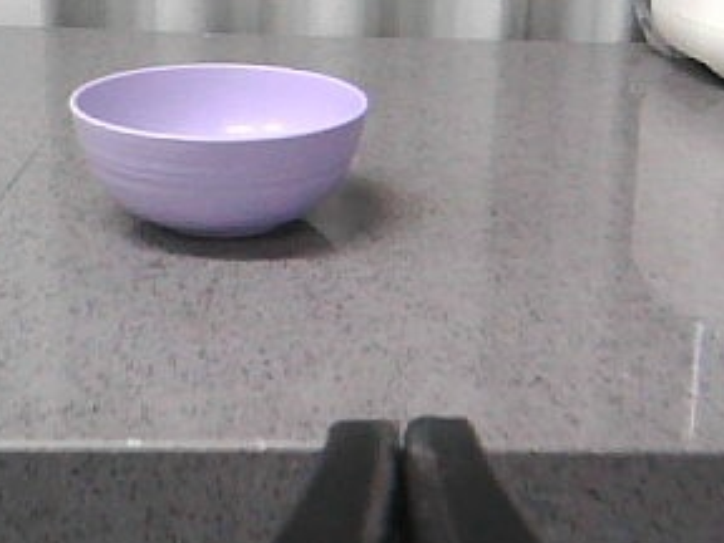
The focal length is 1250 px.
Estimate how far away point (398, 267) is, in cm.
54.0
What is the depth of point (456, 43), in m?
0.990
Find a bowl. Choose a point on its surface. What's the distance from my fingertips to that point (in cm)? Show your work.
Where the fingertips would meet: at (408, 511), depth ≈ 12.0 cm
Bowl: at (202, 149), depth ≈ 50.9 cm
Ahead = object depth - fingertip depth = 50.9 - 12.0 = 38.9 cm
Right of the fingertips ≈ -8.4 cm
Down from the fingertips ≈ -5.1 cm
Straight-line distance = √(ahead² + right² + down²) = √(38.9² + (-8.4)² + (-5.1)²) = 40.1 cm
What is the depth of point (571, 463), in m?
0.401
